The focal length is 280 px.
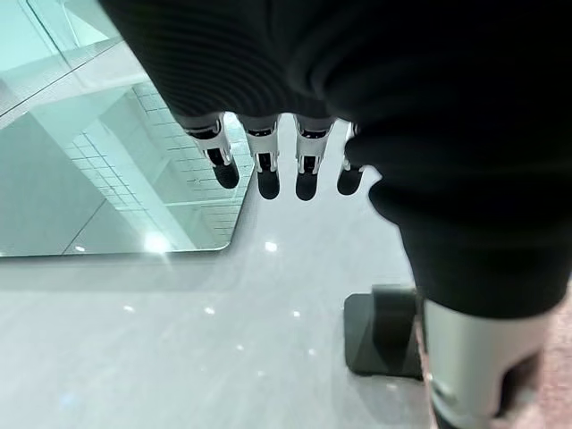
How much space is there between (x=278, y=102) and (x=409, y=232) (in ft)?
0.18

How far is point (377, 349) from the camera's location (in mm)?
232

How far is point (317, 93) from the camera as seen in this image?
0.213ft

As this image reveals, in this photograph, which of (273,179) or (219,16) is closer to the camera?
(219,16)

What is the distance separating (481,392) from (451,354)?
1.9cm

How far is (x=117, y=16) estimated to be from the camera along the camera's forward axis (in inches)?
2.52

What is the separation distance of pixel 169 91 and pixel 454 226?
0.09m

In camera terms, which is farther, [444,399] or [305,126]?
[305,126]

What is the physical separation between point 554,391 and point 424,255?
0.23 meters

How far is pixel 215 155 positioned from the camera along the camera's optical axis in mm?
159

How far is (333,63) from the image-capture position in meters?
0.05

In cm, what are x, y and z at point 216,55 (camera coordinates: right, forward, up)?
(-1.9, 6.9, 4.3)

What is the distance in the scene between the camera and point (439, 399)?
0.10 m

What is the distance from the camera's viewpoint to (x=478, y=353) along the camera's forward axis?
0.214 feet

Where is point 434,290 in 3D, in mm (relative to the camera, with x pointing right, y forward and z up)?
(33, 66, -14)

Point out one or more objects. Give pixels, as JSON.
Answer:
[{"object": "wall mirror", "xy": [98, 171]}]

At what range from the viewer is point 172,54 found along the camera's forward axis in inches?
2.77
